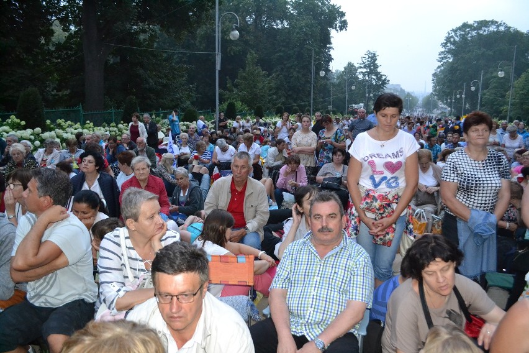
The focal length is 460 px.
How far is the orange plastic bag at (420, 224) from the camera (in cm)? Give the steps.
Edge pixels: (418, 208), (421, 234)
Real size ≈ 32.5 cm
Size in the image = √((421 - 418)² + (234 - 208)²) = 26 px
Depth = focal length × real size / size in the image = 460 × 32.5 / 26 = 575.0 cm
